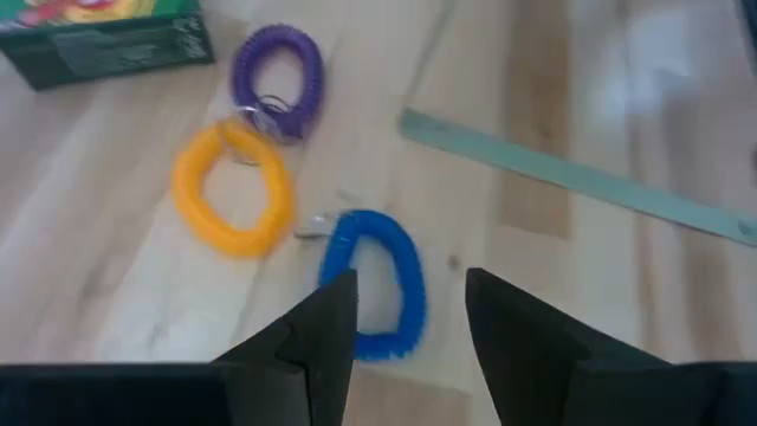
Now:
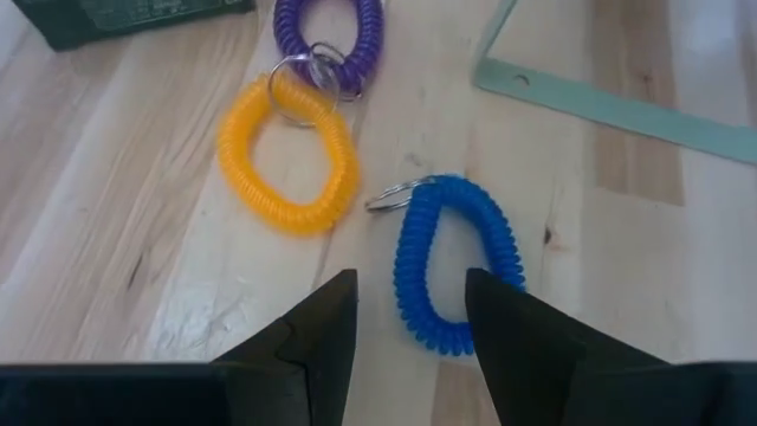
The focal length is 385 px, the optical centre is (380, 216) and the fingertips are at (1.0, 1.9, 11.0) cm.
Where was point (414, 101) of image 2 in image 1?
[347, 146]
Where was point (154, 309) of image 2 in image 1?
[103, 317]
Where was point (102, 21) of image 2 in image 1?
[79, 69]
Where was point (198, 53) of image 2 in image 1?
[163, 98]
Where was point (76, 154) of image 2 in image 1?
[45, 180]
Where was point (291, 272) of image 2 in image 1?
[228, 289]
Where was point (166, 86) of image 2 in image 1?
[131, 125]
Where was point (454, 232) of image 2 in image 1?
[372, 258]
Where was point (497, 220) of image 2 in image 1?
[409, 249]
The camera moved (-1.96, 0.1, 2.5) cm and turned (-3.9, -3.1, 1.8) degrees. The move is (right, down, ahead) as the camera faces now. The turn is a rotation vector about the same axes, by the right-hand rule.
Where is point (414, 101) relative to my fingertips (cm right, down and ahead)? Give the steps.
Match in image 1: (347, 146)
Lens distortion: small
Without the rotation = (347, 146) rotated by (3.9, 3.1, -1.8) degrees = (365, 120)
Disparity in x = 365 - 414 = -49 px
Pixels from centre = 365 - 380 = -15 px
Depth = (focal length * move right - pixels from centre * move ahead) / disparity = (385 * (-1.96) - (-15) * 2.5) / (-49) = (-754.6 - (-37.5)) / (-49) = -717.1 / (-49) = 14.6 cm
Right of the camera = (x - centre x) * depth / focal length = (414 - 380) * 14.6 / 385 = 1.3 cm
Down from the camera = (y - centre y) * depth / focal length = (101 - 216) * 14.6 / 385 = -4.4 cm
From the fingertips = (right, down, depth) - fingertips = (1.3, -4.4, 14.6) - (1.0, 1.9, 11.0) = (0.3, -6.3, 3.6) cm
Between the fingers? no
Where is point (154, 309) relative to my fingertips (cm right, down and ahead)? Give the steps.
Match in image 1: (103, 317)
Lens distortion: small, but the parallax is too slight for a reliable depth
Estimated depth ≈ 11.3 cm
Right of the camera = (x - centre x) * depth / focal length = (154 - 380) * 11.3 / 385 = -6.6 cm
Down from the camera = (y - centre y) * depth / focal length = (309 - 216) * 11.3 / 385 = 2.7 cm
From the fingertips = (right, down, depth) - fingertips = (-6.6, 2.7, 11.3) - (1.0, 1.9, 11.0) = (-7.6, 0.8, 0.3) cm
Between the fingers? no
